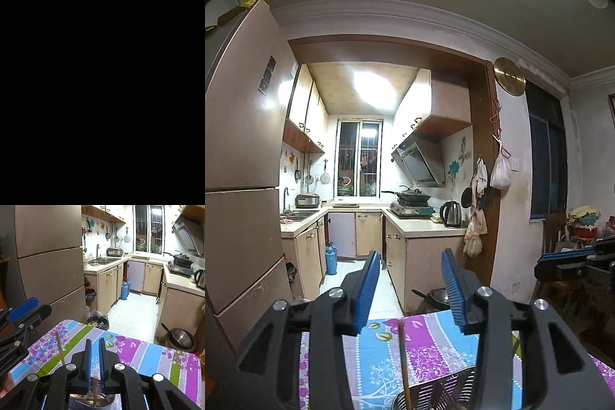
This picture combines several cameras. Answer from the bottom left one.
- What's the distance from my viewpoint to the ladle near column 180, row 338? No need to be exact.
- 1.19 meters.
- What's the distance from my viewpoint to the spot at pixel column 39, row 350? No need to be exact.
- 0.50 meters.
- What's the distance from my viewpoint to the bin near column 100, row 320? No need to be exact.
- 1.54 meters.
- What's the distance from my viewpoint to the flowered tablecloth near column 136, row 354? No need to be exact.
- 0.50 meters.
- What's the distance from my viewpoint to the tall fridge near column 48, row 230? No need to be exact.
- 0.62 meters.
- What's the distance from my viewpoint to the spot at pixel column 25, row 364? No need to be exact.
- 0.42 meters.
